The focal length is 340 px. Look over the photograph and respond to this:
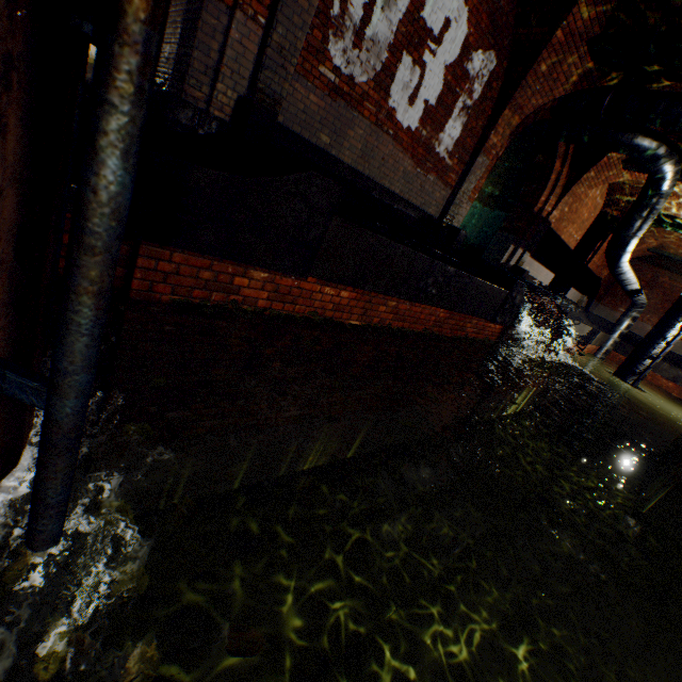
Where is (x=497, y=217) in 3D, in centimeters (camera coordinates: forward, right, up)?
(1196, 548, 432)

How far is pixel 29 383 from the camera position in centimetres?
90

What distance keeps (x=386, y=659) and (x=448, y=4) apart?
32.7 ft

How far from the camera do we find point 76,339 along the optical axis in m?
0.81

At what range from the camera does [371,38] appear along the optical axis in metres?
4.96

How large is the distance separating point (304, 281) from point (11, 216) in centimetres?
303

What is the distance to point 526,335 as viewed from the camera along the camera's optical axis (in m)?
9.85

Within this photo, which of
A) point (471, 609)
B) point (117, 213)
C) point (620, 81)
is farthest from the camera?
point (620, 81)

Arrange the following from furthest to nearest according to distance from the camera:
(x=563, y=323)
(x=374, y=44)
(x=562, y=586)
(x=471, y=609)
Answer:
(x=563, y=323) → (x=562, y=586) → (x=471, y=609) → (x=374, y=44)

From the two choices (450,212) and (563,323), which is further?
(563,323)

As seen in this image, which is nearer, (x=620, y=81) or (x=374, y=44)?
(x=374, y=44)

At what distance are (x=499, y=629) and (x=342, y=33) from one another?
10071 millimetres

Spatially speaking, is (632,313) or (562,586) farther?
(632,313)

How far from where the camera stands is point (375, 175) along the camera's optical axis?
20.8 ft

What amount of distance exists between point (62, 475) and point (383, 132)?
21.5ft

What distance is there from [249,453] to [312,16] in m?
5.80

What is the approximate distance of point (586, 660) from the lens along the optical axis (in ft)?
21.6

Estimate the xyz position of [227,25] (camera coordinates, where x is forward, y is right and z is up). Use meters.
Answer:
(4.00, -1.33, 3.71)

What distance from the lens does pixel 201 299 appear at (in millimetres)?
3209

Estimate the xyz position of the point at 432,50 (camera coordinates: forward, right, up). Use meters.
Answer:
(5.62, 1.50, 4.79)

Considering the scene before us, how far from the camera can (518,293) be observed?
287 inches

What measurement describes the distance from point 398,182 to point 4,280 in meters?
6.86

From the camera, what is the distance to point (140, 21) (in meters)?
0.59
